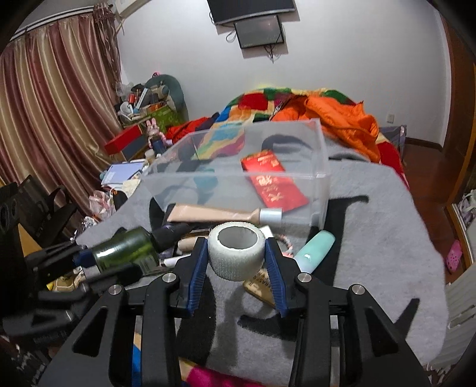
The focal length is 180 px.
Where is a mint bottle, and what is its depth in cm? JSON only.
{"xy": [315, 250], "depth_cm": 16.3}
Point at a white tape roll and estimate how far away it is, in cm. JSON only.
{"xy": [236, 253], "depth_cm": 10.4}
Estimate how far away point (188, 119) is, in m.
1.974
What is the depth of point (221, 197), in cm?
21.9
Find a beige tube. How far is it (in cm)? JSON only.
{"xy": [214, 214], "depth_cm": 21.4}
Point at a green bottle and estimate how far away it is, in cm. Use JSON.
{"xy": [125, 250], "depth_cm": 12.2}
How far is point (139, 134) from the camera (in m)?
1.219
